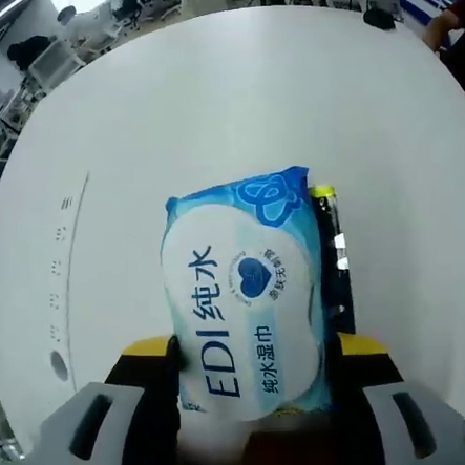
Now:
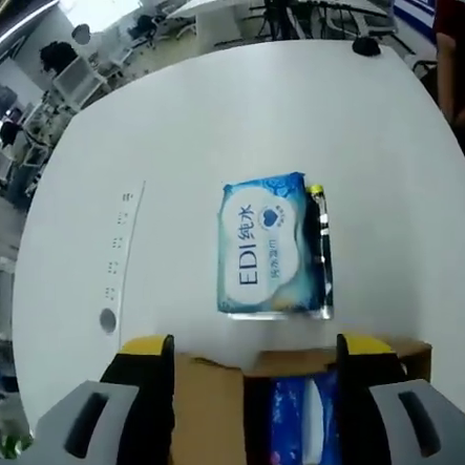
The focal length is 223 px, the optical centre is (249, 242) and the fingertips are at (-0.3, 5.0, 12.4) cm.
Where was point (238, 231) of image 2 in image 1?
[192, 301]
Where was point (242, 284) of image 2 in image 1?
[215, 394]
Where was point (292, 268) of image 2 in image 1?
[305, 378]
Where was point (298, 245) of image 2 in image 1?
[315, 331]
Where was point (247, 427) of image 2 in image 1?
out of view
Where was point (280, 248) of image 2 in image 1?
[280, 343]
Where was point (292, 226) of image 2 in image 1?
[302, 297]
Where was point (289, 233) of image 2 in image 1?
[296, 313]
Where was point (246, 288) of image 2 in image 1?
[221, 399]
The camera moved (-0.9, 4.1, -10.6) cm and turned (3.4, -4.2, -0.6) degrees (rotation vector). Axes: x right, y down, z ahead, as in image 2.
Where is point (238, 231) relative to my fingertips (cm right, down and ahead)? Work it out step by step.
In image 1: (192, 301)
Lens distortion: small
Without the rotation = (192, 301) rotated by (-3.4, 4.2, 0.6) degrees = (208, 314)
Parallax in y = 314 - 231 = 83 px
Pixels from centre = 314 - 242 = 72 px
Depth = (focal length * move down - pixels from centre * move ahead) / parallax = (223 * 4.1 - 72 * (-10.6)) / 83 = (914.3 - (-763.2)) / 83 = 1677.5 / 83 = 20.2 cm
Right of the camera = (x - centre x) * depth / focal length = (238 - 249) * 20.2 / 223 = -1.0 cm
Down from the camera = (y - centre y) * depth / focal length = (231 - 242) * 20.2 / 223 = -1.0 cm
From the fingertips = (right, down, depth) - fingertips = (-1.0, -1.0, 20.2) - (-0.3, 5.0, 12.4) = (-0.7, -6.0, 7.8) cm
Between the fingers? no
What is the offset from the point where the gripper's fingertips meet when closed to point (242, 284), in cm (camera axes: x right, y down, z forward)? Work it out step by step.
In image 1: (215, 394)
Lens distortion: too large to triangulate
Depth ≈ 19.5 cm
Right of the camera = (x - centre x) * depth / focal length = (242 - 249) * 19.5 / 223 = -0.6 cm
Down from the camera = (y - centre y) * depth / focal length = (284 - 242) * 19.5 / 223 = 3.7 cm
From the fingertips = (right, down, depth) - fingertips = (-0.6, 3.7, 19.5) - (-0.3, 5.0, 12.4) = (-0.3, -1.3, 7.1) cm
Between the fingers? no
